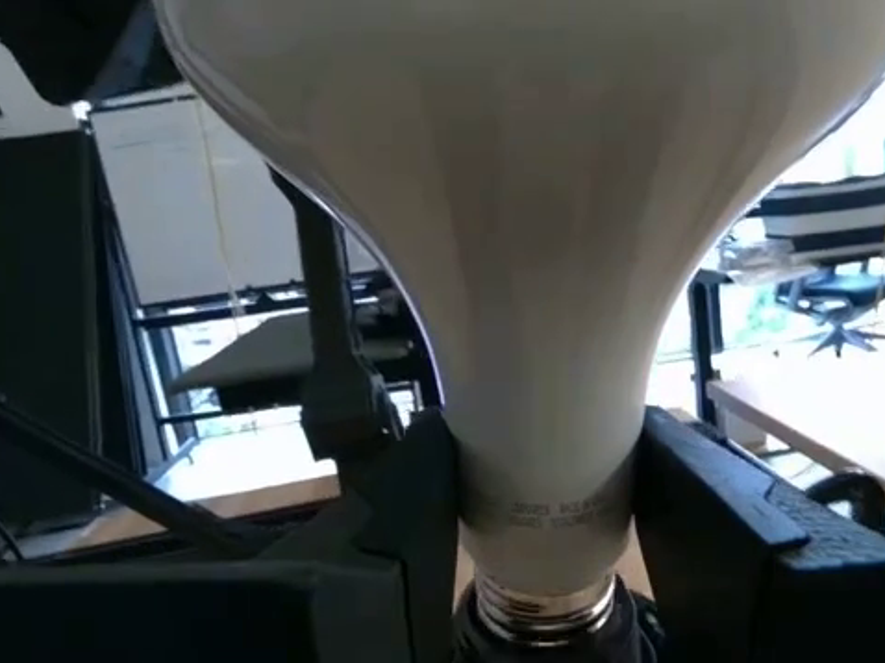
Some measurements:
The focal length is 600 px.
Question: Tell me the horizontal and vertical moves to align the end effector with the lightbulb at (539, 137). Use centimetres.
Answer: left by 0.5 and up by 5.3

